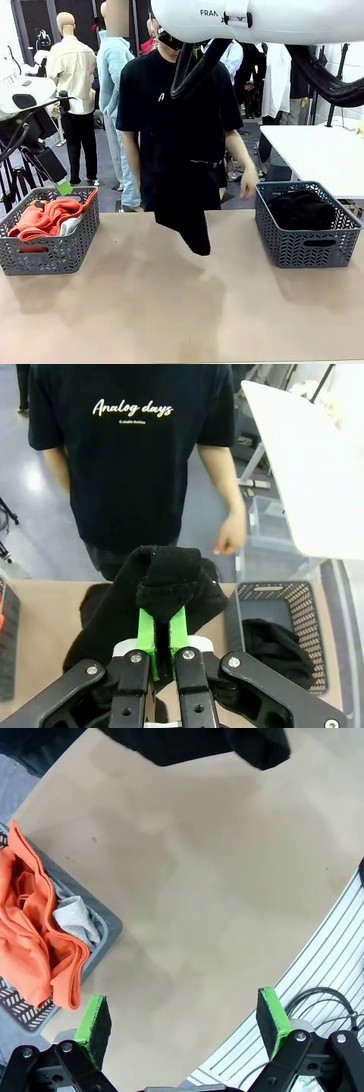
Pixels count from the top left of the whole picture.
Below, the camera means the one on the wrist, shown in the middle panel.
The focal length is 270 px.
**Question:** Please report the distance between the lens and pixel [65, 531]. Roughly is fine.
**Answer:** The depth of pixel [65, 531] is 1.7 m.

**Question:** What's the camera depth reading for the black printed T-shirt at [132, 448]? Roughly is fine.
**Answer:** Measured from the camera, the black printed T-shirt at [132, 448] is 0.5 m away.

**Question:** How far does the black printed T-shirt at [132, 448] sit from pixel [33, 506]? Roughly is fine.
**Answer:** The 3D distance between pixel [33, 506] and the black printed T-shirt at [132, 448] comes to 1.6 m.

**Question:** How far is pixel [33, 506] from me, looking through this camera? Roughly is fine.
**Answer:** The depth of pixel [33, 506] is 1.8 m.

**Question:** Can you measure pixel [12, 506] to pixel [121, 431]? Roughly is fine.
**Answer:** From pixel [12, 506] to pixel [121, 431] it is 1.7 m.

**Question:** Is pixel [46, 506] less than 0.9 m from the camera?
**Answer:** No.

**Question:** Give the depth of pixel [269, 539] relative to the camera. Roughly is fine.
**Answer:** From where the picture was taken, pixel [269, 539] is about 1.8 m away.

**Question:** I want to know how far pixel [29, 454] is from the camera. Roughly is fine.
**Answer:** Measured from the camera, pixel [29, 454] is 2.0 m away.

